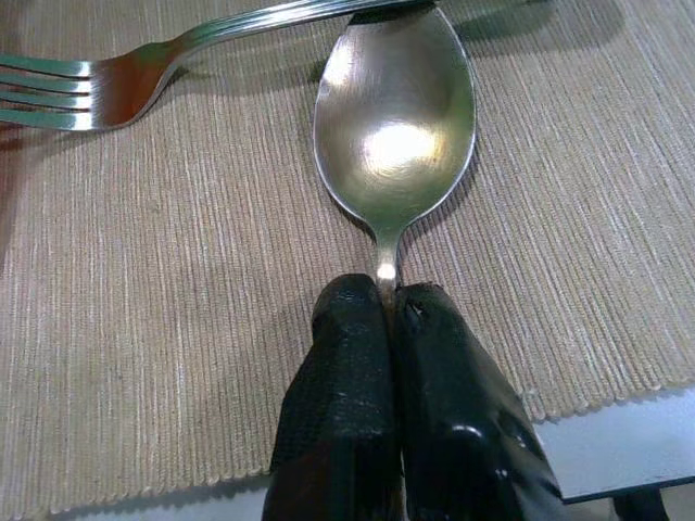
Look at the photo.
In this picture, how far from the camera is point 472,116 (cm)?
11.4
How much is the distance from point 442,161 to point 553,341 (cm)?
5.2
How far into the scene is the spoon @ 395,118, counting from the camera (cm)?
11.6
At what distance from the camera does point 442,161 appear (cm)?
11.4
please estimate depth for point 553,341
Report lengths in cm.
10.3
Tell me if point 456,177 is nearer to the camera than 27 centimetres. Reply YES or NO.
YES
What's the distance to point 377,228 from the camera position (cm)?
11.4
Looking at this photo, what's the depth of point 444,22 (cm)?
11.4
